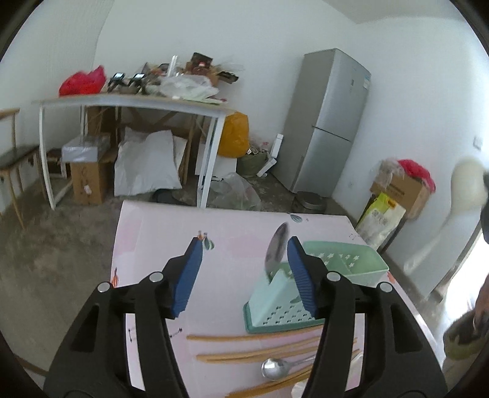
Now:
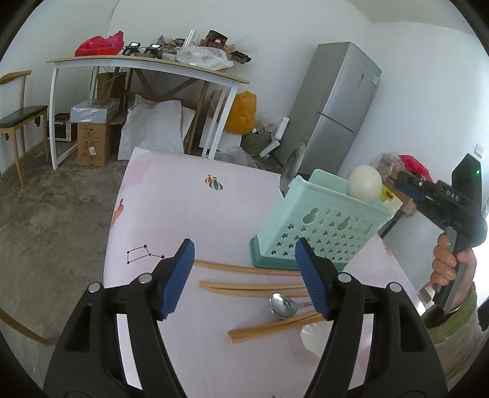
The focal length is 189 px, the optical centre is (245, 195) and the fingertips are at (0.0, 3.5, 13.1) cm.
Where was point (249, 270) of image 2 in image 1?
[243, 338]
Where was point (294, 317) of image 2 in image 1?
[286, 377]
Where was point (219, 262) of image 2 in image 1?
[214, 335]
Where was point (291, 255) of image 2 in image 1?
[282, 322]
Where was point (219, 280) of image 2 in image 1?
[215, 352]
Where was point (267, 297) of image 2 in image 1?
[261, 361]
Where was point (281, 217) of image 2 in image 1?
[267, 300]
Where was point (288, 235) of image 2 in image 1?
[277, 312]
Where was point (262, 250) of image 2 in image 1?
[253, 321]
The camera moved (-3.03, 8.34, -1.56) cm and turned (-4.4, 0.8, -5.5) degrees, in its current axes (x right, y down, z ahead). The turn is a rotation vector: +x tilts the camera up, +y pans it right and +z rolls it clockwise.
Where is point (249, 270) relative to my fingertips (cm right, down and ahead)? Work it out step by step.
Same point in image 1: (243, 338)
Lens distortion: too large to triangulate
Depth by eye ≈ 23.9 cm
Right of the camera ≈ 0.5 cm
Down from the camera ≈ 10.1 cm
Offset = (right, down, depth) - fingertips = (0.5, 10.1, 23.9) - (0.0, 3.5, 13.1) = (0.5, 6.6, 10.8) cm
Between the fingers? no
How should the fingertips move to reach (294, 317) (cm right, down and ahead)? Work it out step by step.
Same point in image 1: (286, 377)
Lens distortion: too large to triangulate
Depth by eye ≈ 19.5 cm
Right of the camera ≈ 6.1 cm
Down from the camera ≈ 15.5 cm
Offset = (right, down, depth) - fingertips = (6.1, 15.5, 19.5) - (0.0, 3.5, 13.1) = (6.1, 12.0, 6.4) cm
Between the fingers? no
